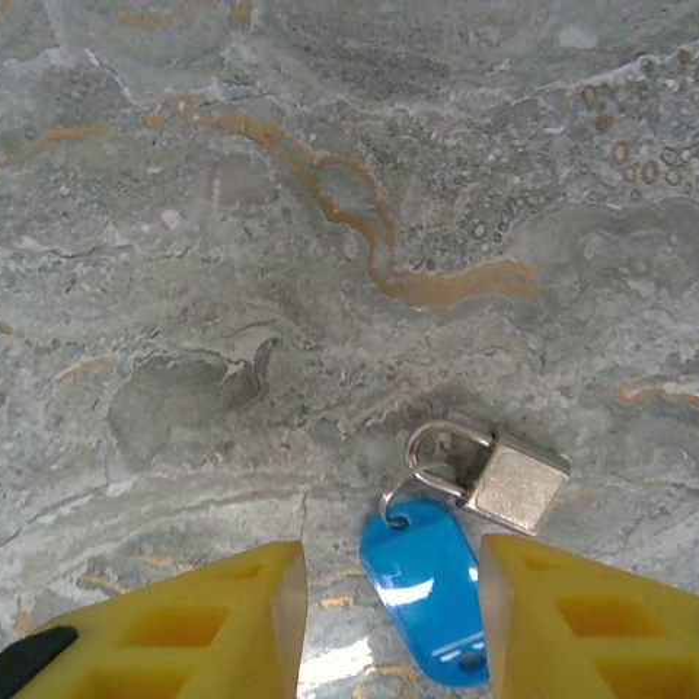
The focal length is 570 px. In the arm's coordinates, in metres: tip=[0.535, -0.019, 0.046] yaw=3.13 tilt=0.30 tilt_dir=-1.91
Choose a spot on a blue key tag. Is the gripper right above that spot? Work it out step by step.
Blue key tag: pixel (425, 590)
Where the gripper would land: (380, 501)
Error right in the image ≈ 0.008 m
Error up in the image ≈ -0.019 m
Image right, in the arm's axes = (cos(yaw), sin(yaw)) = (cos(3.13), sin(3.13)) = (-1.000, 0.012)
Image up, in the arm's axes = (-sin(yaw), cos(yaw)) = (-0.012, -1.000)
Move = error right × image right + error up × image up = 0.008 × (-1.000, 0.012) + (-0.019) × (-0.012, -1.000) = (-0.008, 0.019) m
Target = tip + move = (0.535, -0.019) + (-0.008, 0.019) = (0.527, 0.000) m
Length of the move = √((-0.008)² + 0.019²) = 0.021 m
Lined up (within 0.02 m)? 0.021 ≥ 0.02, so no
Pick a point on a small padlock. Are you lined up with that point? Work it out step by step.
Small padlock: pixel (510, 481)
Where the gripper would land: (380, 501)
Error right in the image ≈ 0.027 m
Error up in the image ≈ 0.003 m
Image right, in the arm's axes = (cos(yaw), sin(yaw)) = (cos(3.13), sin(3.13)) = (-1.000, 0.012)
Image up, in the arm's axes = (-sin(yaw), cos(yaw)) = (-0.012, -1.000)
Move = error right × image right + error up × image up = 0.027 × (-1.000, 0.012) + 0.003 × (-0.012, -1.000) = (-0.027, -0.003) m
Target = tip + move = (0.535, -0.019) + (-0.027, -0.003) = (0.508, -0.022) m
Length of the move = √((-0.027)² + (-0.003)²) = 0.027 m
Lined up (within 0.02 m)? 0.027 ≥ 0.02, so no
